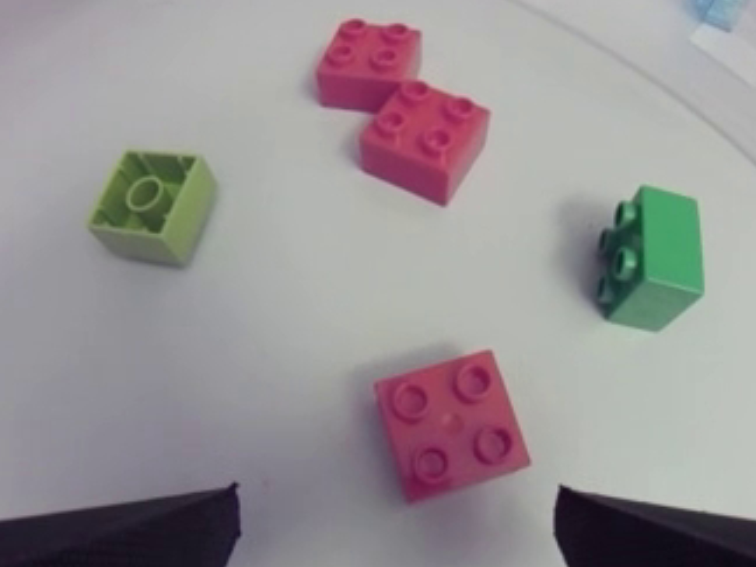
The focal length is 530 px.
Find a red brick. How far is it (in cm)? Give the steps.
Pixel: (449, 428)
Opposite edges: (387, 445), (509, 406)
Span in pixels = sqrt((509 - 387)^2 + (445 - 406)^2) = 128 px
True span: about 3.2 cm
Distance from the camera = focal length * true span / span in pixels = 530 * 3.2 / 128 = 13.2 cm
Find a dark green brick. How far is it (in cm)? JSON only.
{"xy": [654, 257], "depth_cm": 12.8}
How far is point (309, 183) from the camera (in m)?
0.171
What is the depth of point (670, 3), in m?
0.207
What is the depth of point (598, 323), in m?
0.156
